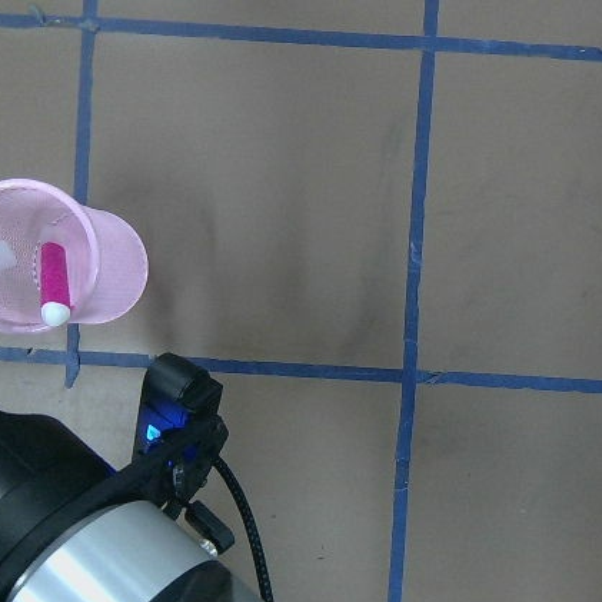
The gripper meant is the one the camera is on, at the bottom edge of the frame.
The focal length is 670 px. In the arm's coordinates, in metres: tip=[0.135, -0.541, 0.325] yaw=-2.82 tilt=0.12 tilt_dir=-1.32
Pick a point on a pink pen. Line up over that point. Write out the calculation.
Pink pen: pixel (53, 279)
Where the gripper would land: (396, 427)
Offset right in the image ≈ -0.206 m
Offset up in the image ≈ 0.104 m
Image right, in the arm's axes = (cos(yaw), sin(yaw)) = (cos(-2.82), sin(-2.82)) = (-0.949, -0.316)
Image up, in the arm's axes = (-sin(yaw), cos(yaw)) = (0.316, -0.949)
Move = offset right × image right + offset up × image up = -0.206 × (-0.949, -0.316) + 0.104 × (0.316, -0.949) = (0.228, -0.034) m
Target = tip + move = (0.135, -0.541) + (0.228, -0.034) = (0.363, -0.575) m
Length of the move = √(0.228² + (-0.034)²) = 0.231 m
Lined up before the move (within 0.02 m)? 0.231 ≥ 0.02, so no
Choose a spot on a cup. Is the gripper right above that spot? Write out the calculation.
Cup: pixel (106, 270)
Where the gripper would land: (396, 427)
Offset right in the image ≈ -0.176 m
Offset up in the image ≈ 0.109 m
Image right, in the arm's axes = (cos(yaw), sin(yaw)) = (cos(-2.82), sin(-2.82)) = (-0.949, -0.316)
Image up, in the arm's axes = (-sin(yaw), cos(yaw)) = (0.316, -0.949)
Move = offset right × image right + offset up × image up = -0.176 × (-0.949, -0.316) + 0.109 × (0.316, -0.949) = (0.201, -0.048) m
Target = tip + move = (0.135, -0.541) + (0.201, -0.048) = (0.336, -0.589) m
Length of the move = √(0.201² + (-0.048)²) = 0.207 m
Lined up (within 0.02 m)? 0.207 ≥ 0.02, so no
